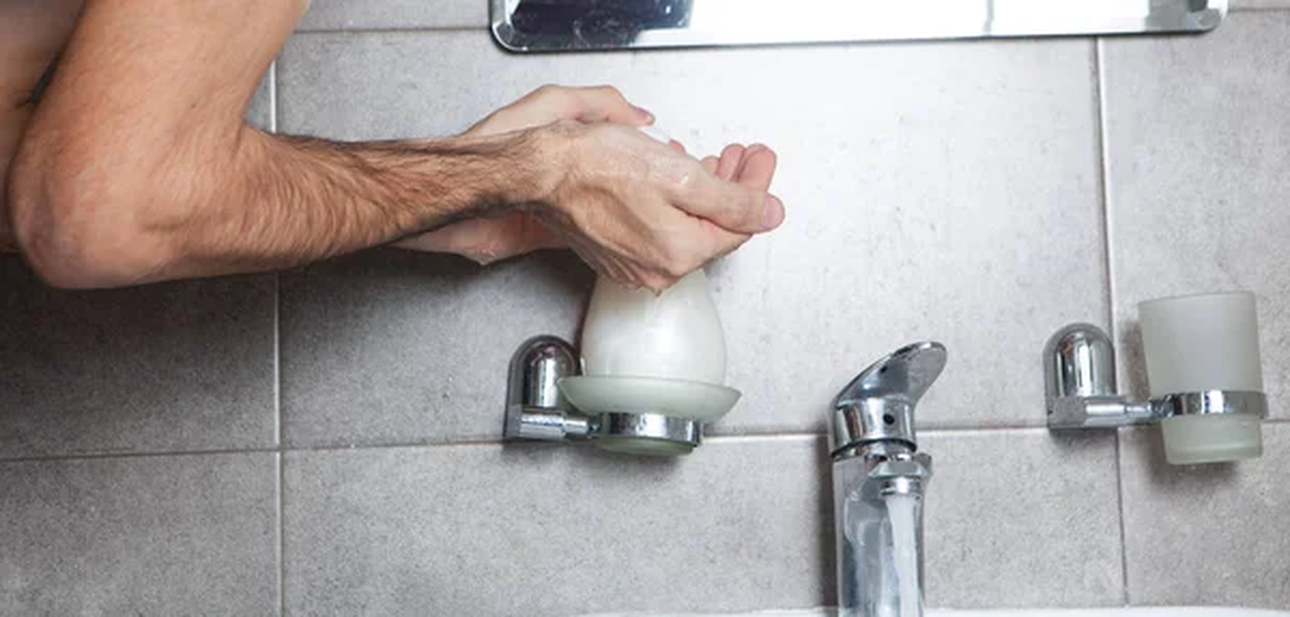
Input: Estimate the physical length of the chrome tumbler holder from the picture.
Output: 0.4 feet
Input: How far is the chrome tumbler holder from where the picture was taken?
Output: 4.2 feet
